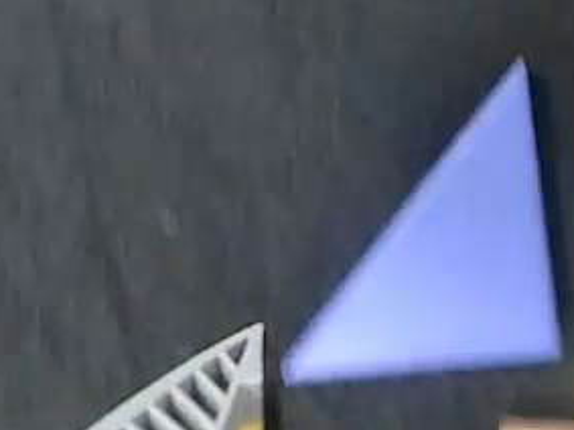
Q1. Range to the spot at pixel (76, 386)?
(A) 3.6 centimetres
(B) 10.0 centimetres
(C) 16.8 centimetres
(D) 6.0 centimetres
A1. C

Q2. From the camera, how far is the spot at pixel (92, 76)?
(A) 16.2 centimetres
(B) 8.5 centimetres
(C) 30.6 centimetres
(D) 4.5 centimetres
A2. A

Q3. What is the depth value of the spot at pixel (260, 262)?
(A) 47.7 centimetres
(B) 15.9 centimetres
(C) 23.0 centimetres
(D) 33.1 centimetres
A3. B

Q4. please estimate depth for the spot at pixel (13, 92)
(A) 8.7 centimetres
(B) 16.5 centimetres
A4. B

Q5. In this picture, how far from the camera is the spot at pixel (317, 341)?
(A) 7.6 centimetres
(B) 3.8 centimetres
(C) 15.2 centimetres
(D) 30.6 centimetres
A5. C

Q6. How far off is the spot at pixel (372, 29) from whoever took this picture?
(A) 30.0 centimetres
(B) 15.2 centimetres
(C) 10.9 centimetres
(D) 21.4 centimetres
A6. B

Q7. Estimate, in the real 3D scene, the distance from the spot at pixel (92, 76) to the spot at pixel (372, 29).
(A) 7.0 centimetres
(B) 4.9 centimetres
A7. B

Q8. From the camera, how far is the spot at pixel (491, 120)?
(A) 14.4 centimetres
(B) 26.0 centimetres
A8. A

